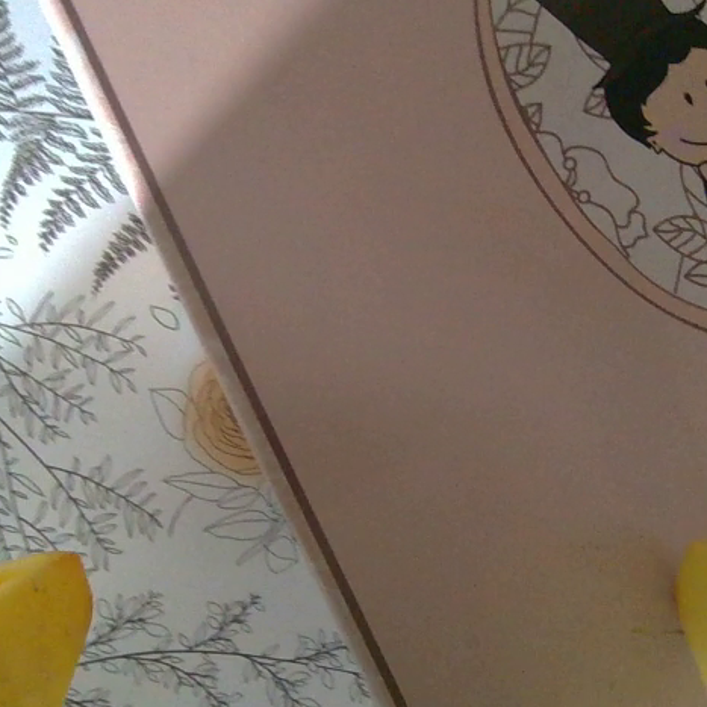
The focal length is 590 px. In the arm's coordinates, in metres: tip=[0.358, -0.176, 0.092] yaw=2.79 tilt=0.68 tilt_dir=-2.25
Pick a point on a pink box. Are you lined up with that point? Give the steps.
Pink box: at (486, 451)
Going straight down, the gripper lands at: (369, 569)
Offset right in the image ≈ 0.020 m
Offset up in the image ≈ 0.020 m
Image right, in the arm's axes = (cos(yaw), sin(yaw)) = (cos(2.79), sin(2.79)) = (-0.939, 0.344)
Image up, in the arm's axes = (-sin(yaw), cos(yaw)) = (-0.344, -0.939)
Move = offset right × image right + offset up × image up = 0.020 × (-0.939, 0.344) + 0.020 × (-0.344, -0.939) = (-0.026, -0.012) m
Goal = tip + move = (0.358, -0.176) + (-0.026, -0.012) = (0.332, -0.188) m
Length of the move = √((-0.026)² + (-0.012)²) = 0.029 m
Lined up (within 0.02 m)? 0.029 ≥ 0.02, so no
